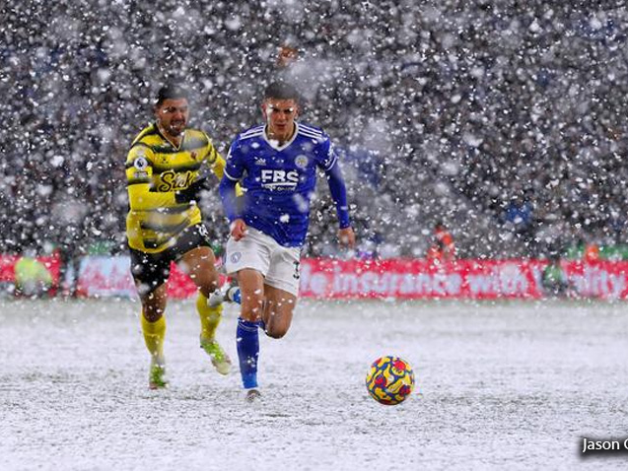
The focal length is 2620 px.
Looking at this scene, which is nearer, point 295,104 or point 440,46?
point 295,104

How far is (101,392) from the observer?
54.2ft

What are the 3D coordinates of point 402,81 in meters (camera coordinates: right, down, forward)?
(1.71, -2.98, 50.55)

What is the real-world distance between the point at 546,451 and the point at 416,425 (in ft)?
6.72

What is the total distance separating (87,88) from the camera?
48.6 m

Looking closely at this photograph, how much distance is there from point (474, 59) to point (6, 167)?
406 inches

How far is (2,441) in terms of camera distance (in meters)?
12.3

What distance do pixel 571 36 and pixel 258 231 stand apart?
37.2m

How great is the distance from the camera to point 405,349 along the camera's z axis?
24183mm

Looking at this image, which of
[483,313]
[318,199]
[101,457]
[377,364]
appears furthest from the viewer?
[318,199]

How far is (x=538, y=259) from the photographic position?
144ft

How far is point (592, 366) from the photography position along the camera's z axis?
68.6ft

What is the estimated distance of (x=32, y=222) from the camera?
44105 millimetres

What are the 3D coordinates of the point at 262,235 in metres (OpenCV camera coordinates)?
(-0.31, 0.00, 15.89)

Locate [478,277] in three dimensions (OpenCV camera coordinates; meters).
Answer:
(2.64, 0.67, 42.06)

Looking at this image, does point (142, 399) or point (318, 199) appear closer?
point (142, 399)

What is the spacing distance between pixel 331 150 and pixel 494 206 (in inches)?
1305

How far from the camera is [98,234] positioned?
43.8m

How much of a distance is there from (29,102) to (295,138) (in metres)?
32.5

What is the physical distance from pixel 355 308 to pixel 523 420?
23064 mm

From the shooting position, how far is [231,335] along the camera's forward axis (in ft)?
86.8

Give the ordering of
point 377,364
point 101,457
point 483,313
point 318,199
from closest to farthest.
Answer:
point 101,457, point 377,364, point 483,313, point 318,199
